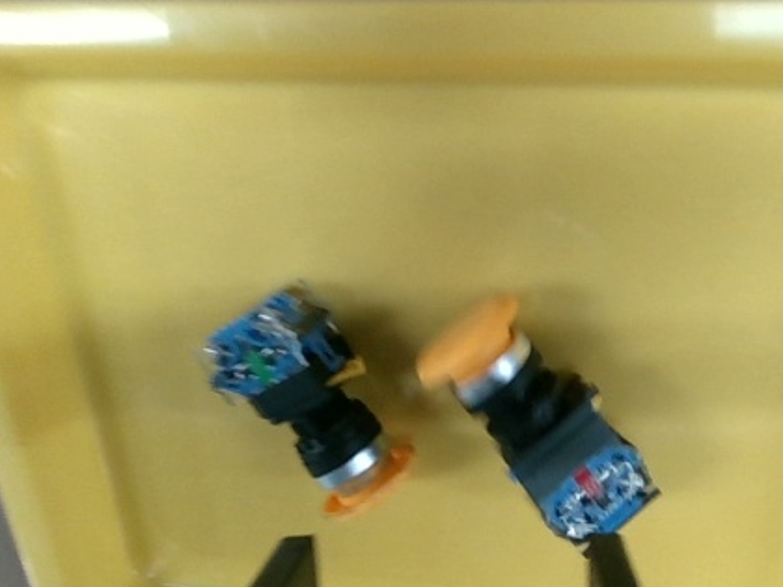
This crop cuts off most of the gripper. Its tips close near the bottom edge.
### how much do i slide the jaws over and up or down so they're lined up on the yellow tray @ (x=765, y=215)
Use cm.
right: 9.2cm and up: 7.9cm

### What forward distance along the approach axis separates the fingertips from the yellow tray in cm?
6.2cm

